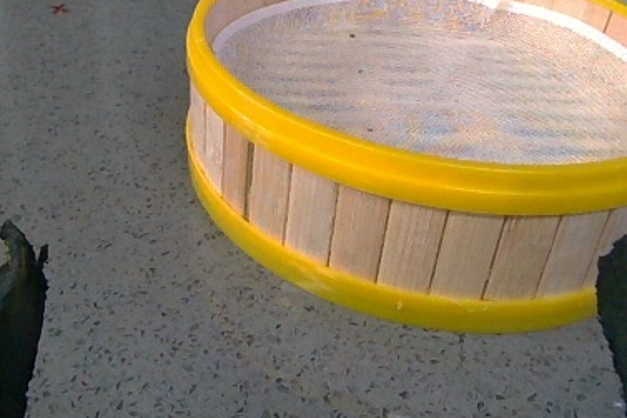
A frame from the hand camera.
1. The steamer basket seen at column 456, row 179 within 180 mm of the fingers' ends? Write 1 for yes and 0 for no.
1
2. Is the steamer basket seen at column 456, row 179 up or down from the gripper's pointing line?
down
